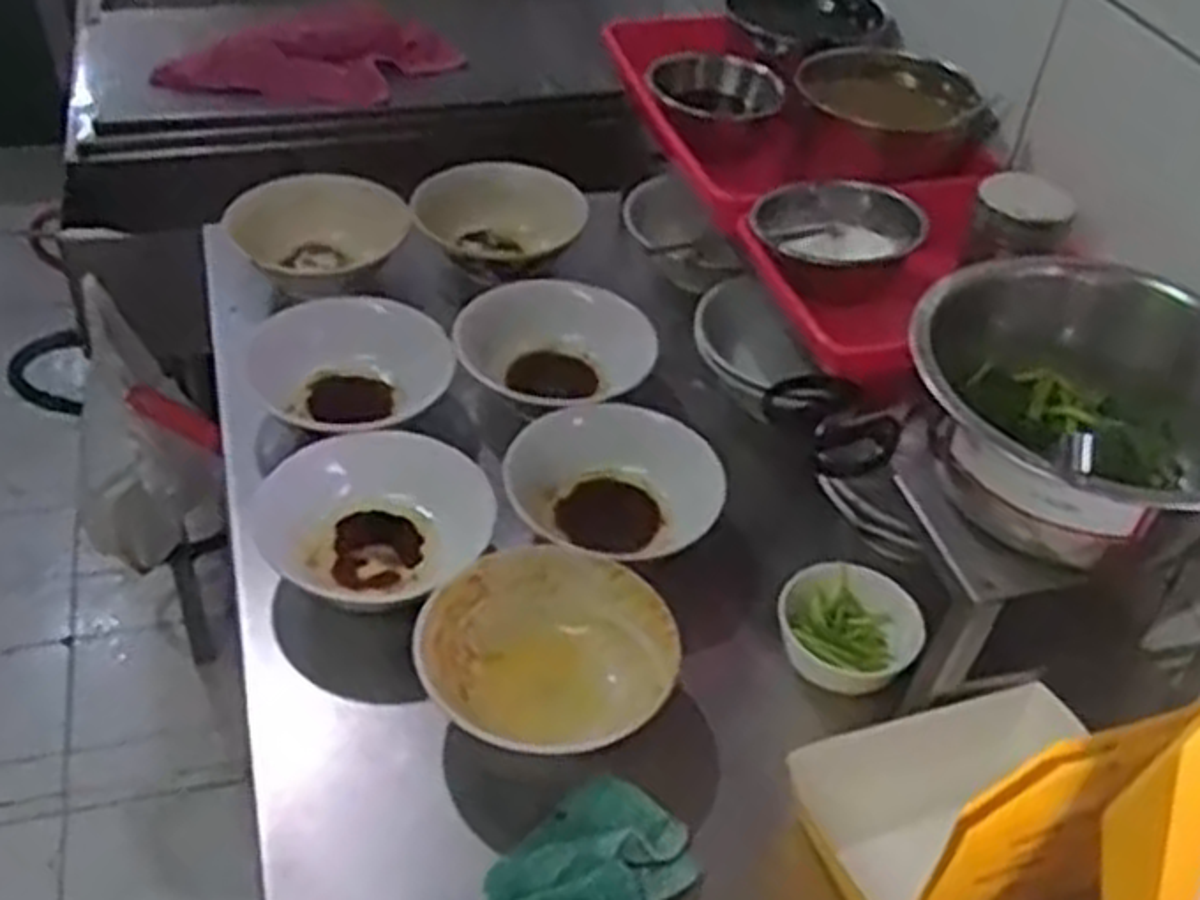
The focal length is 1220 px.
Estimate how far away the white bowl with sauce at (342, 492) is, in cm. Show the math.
Opposite edges: (247, 522), (497, 520)
Physical span ≈ 17.6 cm
Apparent span = √((497 − 247)² + (522 − 520)²) = 250 px
Depth = focal length × physical span / apparent span = 1220 × 17.6 / 250 = 85.9 cm
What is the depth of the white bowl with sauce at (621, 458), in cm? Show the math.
Opposite edges: (502, 481), (727, 481)
Physical span ≈ 15.8 cm
Apparent span = 727 − 502 = 225 px
Depth = focal length × physical span / apparent span = 1220 × 15.8 / 225 = 85.7 cm
